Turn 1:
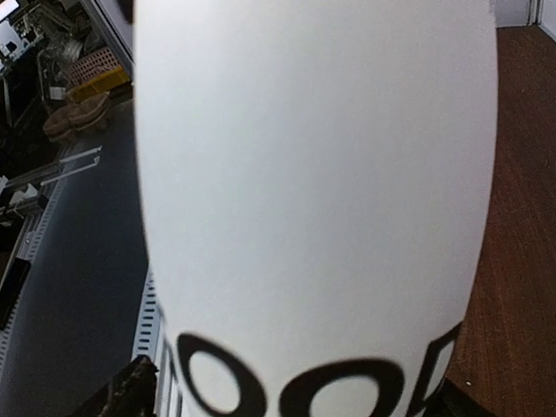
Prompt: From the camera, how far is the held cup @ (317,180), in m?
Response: 0.043 meters.

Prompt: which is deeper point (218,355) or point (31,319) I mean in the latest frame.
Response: Point (31,319).

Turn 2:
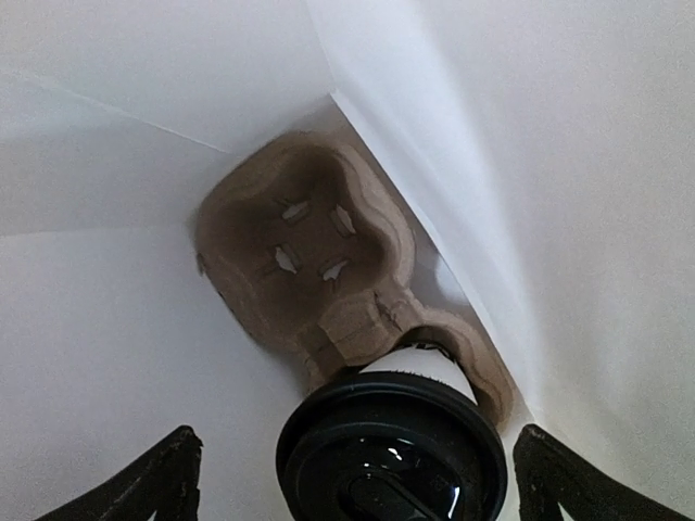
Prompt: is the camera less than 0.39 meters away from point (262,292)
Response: Yes.

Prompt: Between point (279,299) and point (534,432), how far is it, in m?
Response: 0.184 meters.

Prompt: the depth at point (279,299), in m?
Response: 0.239 meters.

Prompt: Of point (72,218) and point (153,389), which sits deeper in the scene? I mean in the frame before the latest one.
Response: Point (72,218).

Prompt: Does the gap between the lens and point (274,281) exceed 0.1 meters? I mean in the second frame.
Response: Yes.

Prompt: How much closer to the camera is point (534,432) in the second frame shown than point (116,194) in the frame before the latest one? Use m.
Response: 0.513 meters.

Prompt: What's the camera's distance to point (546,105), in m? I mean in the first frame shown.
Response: 0.422 meters.

